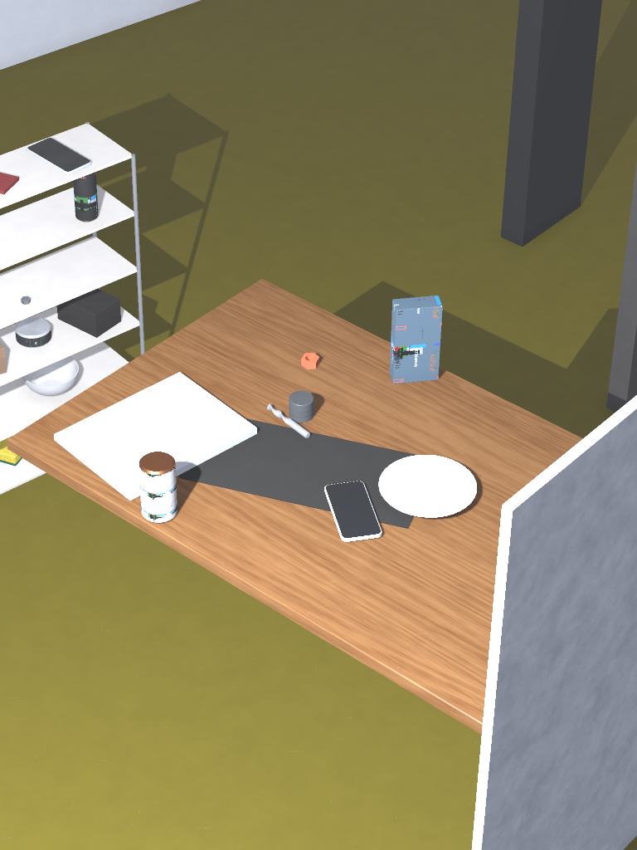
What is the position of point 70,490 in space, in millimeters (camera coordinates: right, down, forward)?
(-602, 160, 5028)

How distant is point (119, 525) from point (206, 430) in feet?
3.212

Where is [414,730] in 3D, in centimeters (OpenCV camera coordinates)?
(20.4, 65.0, 441.6)

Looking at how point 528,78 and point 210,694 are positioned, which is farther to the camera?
point 528,78

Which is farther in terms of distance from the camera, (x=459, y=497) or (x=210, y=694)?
(x=210, y=694)

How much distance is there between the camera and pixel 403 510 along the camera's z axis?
3814mm

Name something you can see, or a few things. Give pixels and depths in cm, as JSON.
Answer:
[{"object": "can", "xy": [158, 486], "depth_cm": 374.3}]

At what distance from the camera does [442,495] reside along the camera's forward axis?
12.681 ft

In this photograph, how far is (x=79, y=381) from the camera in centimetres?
510.6

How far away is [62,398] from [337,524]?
4.725 ft

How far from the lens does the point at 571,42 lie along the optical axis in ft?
18.488

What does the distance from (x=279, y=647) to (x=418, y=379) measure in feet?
2.615

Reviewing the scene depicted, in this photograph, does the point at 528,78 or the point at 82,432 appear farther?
the point at 528,78

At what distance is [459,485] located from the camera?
3882mm

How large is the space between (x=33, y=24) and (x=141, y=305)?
2021 millimetres

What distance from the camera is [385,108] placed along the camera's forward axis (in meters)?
6.524

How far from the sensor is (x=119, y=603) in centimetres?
471.5

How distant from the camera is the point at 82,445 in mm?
3970
